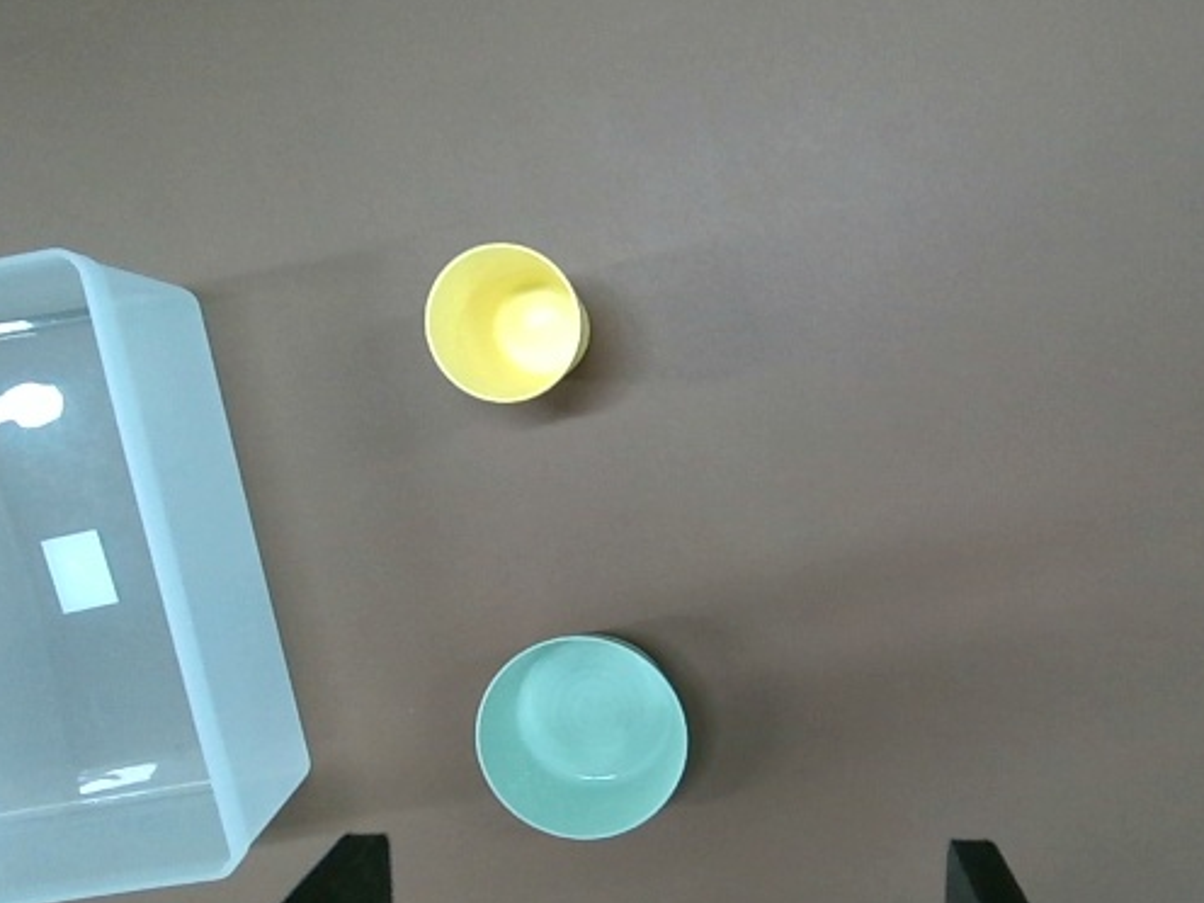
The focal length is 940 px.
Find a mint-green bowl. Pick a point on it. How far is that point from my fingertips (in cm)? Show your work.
Where the fingertips would meet: pixel (674, 854), depth ≈ 16.4 cm
Mint-green bowl: pixel (583, 729), depth ≈ 57.3 cm
Forward = object depth - fingertip depth = 57.3 - 16.4 = 40.9 cm
Right of the fingertips ≈ -8.1 cm
Down from the fingertips ≈ 7.9 cm
Total distance = √(forward² + right² + down²) = √(40.9² + (-8.1)² + 7.9²) = 42.4 cm
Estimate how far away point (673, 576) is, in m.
0.571
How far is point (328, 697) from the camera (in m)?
0.589
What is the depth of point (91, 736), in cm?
58.4
